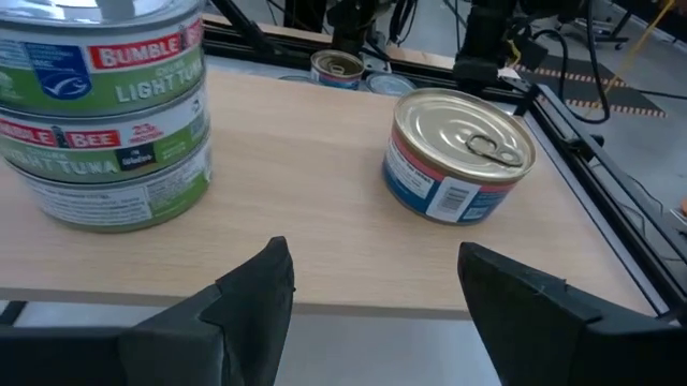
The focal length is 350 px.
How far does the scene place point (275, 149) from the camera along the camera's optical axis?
0.225m

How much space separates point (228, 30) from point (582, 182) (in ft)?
2.112

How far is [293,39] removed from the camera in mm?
657

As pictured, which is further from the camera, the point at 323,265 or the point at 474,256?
the point at 323,265

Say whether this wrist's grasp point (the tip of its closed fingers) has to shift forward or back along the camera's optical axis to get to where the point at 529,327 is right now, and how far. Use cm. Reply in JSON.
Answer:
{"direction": "back", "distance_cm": 3.8}

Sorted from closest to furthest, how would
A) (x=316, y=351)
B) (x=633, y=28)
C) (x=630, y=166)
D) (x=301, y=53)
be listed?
1. (x=316, y=351)
2. (x=301, y=53)
3. (x=630, y=166)
4. (x=633, y=28)

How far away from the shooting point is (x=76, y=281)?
143 millimetres

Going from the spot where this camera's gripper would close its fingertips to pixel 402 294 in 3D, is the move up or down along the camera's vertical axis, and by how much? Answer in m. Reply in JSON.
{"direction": "down", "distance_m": 0.030}

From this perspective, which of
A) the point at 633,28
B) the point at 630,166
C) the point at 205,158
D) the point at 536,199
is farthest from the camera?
the point at 633,28

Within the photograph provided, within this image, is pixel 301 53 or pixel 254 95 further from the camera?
pixel 301 53

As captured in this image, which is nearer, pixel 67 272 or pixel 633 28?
pixel 67 272

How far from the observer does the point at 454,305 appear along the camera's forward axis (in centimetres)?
16.9

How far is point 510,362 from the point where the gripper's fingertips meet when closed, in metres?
0.045

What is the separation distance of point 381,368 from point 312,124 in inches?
8.06

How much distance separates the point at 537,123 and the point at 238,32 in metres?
0.547

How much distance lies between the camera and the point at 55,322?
0.863ft

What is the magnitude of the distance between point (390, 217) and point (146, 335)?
16.8 centimetres

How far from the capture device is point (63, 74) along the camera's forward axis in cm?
10.5

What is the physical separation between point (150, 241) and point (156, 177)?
0.034 m

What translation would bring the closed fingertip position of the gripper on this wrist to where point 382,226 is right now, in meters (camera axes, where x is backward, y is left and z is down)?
(-0.086, -0.008, 0.000)

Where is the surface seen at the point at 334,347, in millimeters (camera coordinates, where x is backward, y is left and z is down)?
(-290, 12, 129)

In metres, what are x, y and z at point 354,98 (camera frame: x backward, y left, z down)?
(-0.289, -0.005, -0.080)

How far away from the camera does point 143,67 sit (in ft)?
0.382

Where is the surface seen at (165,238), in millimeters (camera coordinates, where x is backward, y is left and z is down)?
(-164, 87, 21)

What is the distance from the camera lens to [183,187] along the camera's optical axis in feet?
0.540

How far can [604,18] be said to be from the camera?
4.546m

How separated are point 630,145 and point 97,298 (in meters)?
3.292
